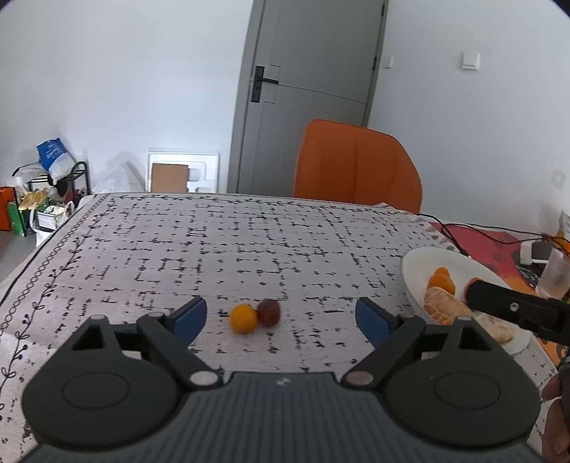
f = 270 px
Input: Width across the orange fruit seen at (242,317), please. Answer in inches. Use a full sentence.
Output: The width of the orange fruit seen at (242,317) is 0.9 inches.
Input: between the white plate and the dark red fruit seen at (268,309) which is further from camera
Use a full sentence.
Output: In this photo, of the white plate and the dark red fruit seen at (268,309), the more distant one is the white plate.
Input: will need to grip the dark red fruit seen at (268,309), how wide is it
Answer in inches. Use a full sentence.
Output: A gripper closing on the dark red fruit seen at (268,309) needs an opening of about 0.8 inches.
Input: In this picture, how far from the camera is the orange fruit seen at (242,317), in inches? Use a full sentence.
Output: The z-distance from the camera to the orange fruit seen at (242,317) is 8.4 inches.
